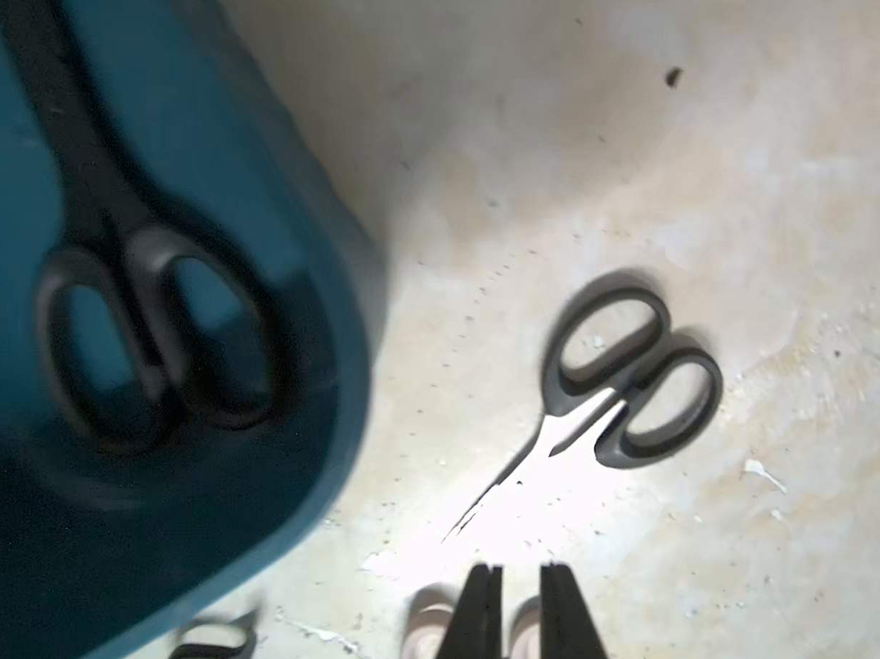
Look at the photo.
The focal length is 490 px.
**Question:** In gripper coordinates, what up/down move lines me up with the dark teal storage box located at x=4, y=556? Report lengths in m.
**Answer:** In the tool frame, the vertical correction needed to align with the dark teal storage box located at x=4, y=556 is 0.030 metres down.

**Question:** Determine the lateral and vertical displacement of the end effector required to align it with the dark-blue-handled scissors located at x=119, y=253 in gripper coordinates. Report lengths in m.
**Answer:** The sideways and vertical offset from the gripper's axis to the dark-blue-handled scissors located at x=119, y=253 is 0.122 metres to the left and 0.039 metres up.

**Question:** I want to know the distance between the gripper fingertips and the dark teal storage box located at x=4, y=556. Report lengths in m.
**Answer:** The distance from the fingertips to the dark teal storage box located at x=4, y=556 is 0.153 metres.

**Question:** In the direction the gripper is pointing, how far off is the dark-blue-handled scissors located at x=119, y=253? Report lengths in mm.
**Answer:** The approach-axis offset between the TCP and the dark-blue-handled scissors located at x=119, y=253 is 79 millimetres.

